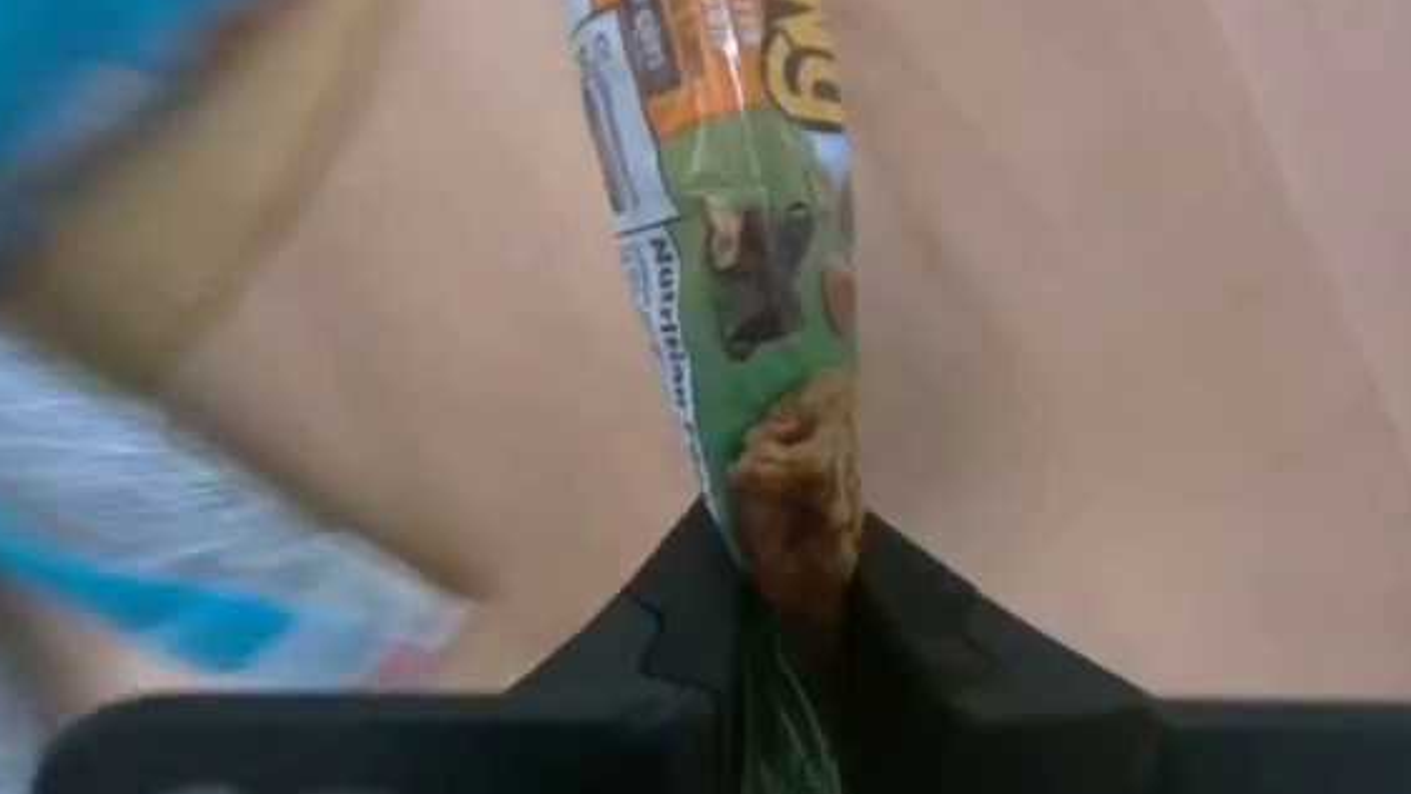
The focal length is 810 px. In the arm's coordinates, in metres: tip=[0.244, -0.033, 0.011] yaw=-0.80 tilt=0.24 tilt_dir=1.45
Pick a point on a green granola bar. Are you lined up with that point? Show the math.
Green granola bar: pixel (739, 250)
Going straight down, the gripper lands at: (773, 538)
Error right in the image: about -0.002 m
Error up in the image: about 0.038 m
Image right, in the arm's axes = (cos(yaw), sin(yaw)) = (cos(-0.80), sin(-0.80)) = (0.697, -0.717)
Image up, in the arm's axes = (-sin(yaw), cos(yaw)) = (0.717, 0.697)
Move = error right * image right + error up * image up = -0.002 * (0.697, -0.717) + 0.038 * (0.717, 0.697) = (0.026, 0.028) m
Target = tip + move = (0.244, -0.033) + (0.026, 0.028) = (0.270, -0.005) m
Distance to move = sqrt(0.026^2 + 0.028^2) = 0.038 m
Lined up (within 0.02 m)? 0.038 >= 0.02, so no
